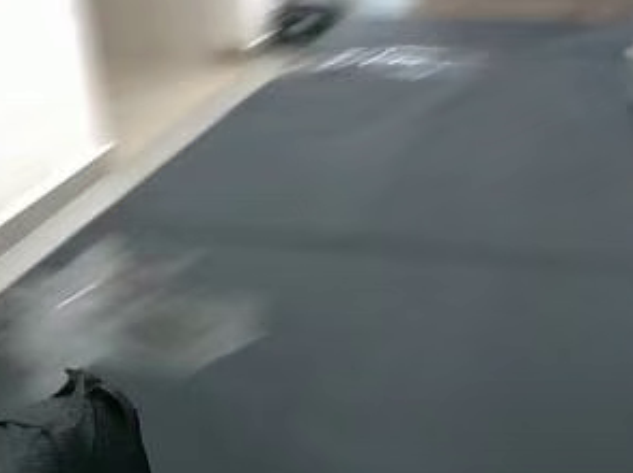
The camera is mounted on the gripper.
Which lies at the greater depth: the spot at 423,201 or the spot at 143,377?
spot at 423,201
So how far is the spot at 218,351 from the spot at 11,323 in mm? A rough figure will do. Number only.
101
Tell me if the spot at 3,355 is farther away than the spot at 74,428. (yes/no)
yes
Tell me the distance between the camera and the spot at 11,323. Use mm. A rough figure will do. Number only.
393
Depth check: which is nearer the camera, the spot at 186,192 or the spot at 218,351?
spot at 218,351
